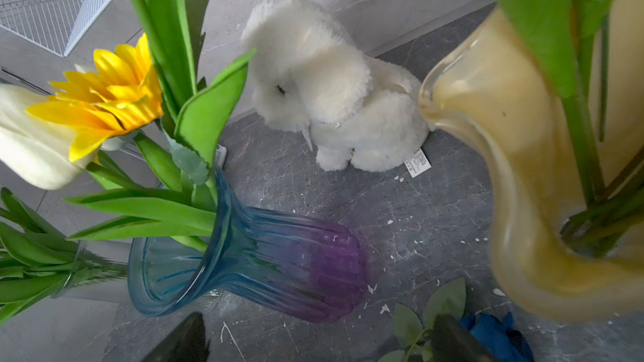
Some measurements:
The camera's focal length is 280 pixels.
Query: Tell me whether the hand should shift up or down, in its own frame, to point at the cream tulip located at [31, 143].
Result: up
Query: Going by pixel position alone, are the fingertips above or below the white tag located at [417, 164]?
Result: below
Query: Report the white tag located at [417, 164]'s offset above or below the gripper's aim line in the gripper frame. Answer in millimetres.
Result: down by 65
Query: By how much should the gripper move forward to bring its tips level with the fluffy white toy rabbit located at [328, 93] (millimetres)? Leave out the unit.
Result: 164
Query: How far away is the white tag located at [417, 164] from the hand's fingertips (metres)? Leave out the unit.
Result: 0.280
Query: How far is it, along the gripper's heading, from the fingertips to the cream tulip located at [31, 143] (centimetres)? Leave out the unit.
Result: 4.0
